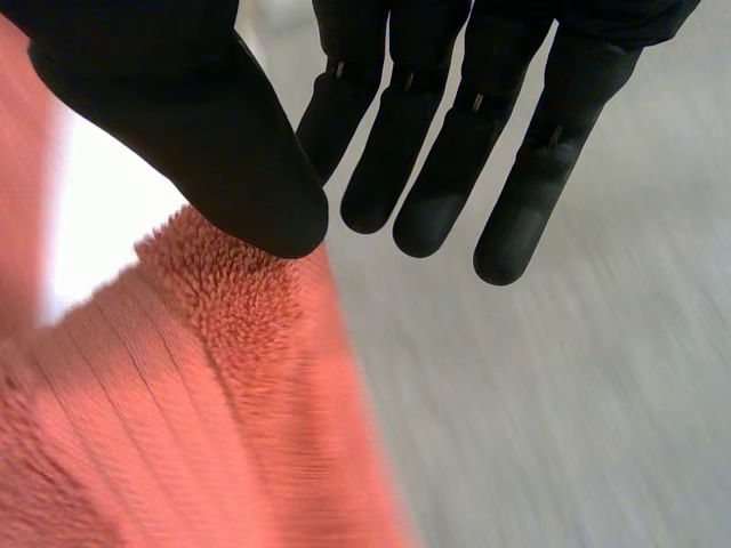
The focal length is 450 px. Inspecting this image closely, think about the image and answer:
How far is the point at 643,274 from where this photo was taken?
0.548 m

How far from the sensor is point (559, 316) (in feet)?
1.824

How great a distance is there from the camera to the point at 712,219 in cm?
55.1

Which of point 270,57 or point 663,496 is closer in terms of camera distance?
point 663,496

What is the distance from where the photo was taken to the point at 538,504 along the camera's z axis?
1.606 feet

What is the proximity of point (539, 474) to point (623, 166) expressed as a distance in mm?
412

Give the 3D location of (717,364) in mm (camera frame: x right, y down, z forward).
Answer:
(397, 106, 497)

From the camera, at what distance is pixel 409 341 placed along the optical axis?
59.1 cm

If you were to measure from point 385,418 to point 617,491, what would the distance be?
264mm

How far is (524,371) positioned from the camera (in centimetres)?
54.3

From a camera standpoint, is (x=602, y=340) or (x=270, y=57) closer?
(x=602, y=340)

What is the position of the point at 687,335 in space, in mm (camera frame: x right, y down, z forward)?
(375, 75, 514)

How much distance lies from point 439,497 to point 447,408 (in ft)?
0.329

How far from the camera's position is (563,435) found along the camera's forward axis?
1.667 feet

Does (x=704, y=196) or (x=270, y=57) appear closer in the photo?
(x=704, y=196)

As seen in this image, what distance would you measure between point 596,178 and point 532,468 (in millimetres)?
384

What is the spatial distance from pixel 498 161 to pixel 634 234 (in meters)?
0.203

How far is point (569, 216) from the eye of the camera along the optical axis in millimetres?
597

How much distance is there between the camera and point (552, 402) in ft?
1.719

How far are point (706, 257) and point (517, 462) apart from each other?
336mm

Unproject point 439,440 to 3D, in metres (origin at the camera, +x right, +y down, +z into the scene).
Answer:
(0.093, 0.204, 0.538)
